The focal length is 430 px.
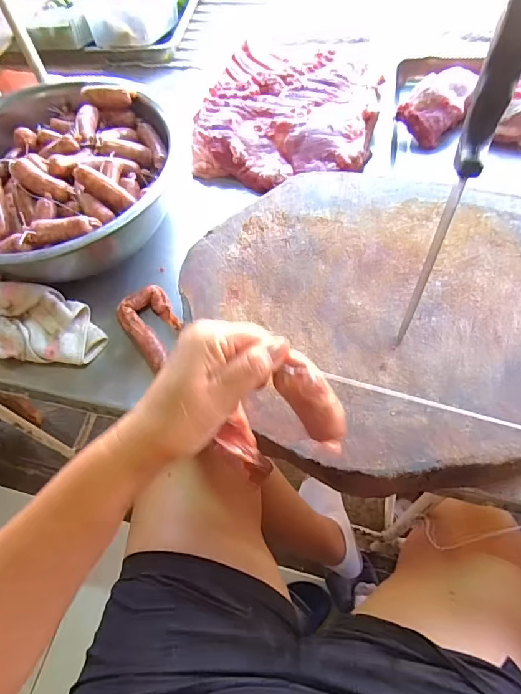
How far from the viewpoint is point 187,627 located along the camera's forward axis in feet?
1.358

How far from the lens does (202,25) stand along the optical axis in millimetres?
996

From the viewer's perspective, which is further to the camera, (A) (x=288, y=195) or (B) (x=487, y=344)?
(A) (x=288, y=195)

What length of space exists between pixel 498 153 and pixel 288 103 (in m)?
0.351

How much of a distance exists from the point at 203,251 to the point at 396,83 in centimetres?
52.8

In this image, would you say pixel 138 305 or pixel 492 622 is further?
pixel 138 305

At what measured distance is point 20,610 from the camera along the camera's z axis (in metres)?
0.269

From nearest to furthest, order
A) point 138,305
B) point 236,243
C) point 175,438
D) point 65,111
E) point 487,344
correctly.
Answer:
point 175,438
point 487,344
point 236,243
point 138,305
point 65,111

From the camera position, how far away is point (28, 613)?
0.272m

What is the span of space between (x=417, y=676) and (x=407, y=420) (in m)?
0.231

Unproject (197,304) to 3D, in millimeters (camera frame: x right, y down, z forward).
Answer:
(-69, -47, 481)

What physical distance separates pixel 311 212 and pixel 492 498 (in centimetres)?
38.5

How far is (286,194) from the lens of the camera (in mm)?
564

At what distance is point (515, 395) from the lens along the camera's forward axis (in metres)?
0.401

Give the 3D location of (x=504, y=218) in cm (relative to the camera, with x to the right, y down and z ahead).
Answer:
(28.7, -15.1, 51.0)

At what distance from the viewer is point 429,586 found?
486mm

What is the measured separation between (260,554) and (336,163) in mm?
568

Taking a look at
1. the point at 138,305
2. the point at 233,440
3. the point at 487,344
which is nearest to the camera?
the point at 233,440

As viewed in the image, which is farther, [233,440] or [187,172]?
[187,172]

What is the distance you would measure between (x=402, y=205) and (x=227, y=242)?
0.726 feet

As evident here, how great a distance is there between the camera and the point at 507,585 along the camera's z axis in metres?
0.481

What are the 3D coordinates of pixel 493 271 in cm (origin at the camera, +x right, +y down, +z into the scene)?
(25.6, -8.2, 47.6)

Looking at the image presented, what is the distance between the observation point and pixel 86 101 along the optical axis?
65.7 cm
